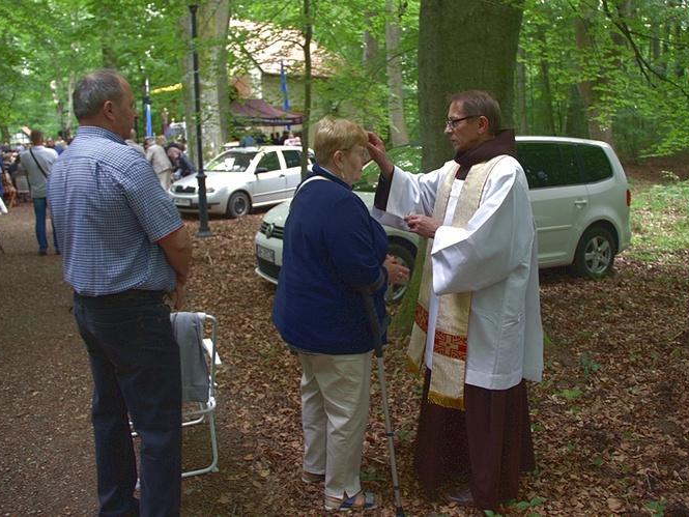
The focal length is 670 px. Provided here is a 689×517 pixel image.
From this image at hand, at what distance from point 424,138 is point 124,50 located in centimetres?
1245

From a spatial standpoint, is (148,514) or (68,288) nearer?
(148,514)

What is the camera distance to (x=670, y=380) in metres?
5.06

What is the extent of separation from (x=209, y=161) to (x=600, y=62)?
38.2 feet

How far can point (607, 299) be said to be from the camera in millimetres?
7463

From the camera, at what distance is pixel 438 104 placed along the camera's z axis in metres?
5.41

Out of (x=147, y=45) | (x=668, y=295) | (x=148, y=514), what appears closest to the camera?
(x=148, y=514)

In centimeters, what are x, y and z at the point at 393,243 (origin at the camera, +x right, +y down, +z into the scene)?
(54, -16, 745)

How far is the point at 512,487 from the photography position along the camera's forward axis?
11.5ft

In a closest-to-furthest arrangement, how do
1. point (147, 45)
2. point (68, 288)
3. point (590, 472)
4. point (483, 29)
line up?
point (590, 472)
point (483, 29)
point (68, 288)
point (147, 45)

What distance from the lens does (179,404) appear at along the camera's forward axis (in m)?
3.16

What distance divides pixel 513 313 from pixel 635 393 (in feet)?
7.19

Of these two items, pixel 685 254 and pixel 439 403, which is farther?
pixel 685 254

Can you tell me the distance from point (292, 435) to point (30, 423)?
190 centimetres

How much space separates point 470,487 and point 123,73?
3045cm

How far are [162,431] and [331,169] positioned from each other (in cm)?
147

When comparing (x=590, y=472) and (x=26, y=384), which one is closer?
(x=590, y=472)

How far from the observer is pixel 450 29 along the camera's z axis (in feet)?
17.2

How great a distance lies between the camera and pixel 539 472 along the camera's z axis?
152 inches

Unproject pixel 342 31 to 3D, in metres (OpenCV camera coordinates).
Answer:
(-0.03, -3.31, 9.85)

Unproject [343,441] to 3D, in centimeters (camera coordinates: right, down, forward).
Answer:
(0, 94, 344)

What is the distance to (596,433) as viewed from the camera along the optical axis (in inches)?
171

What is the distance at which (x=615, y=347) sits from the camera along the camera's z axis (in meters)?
5.85
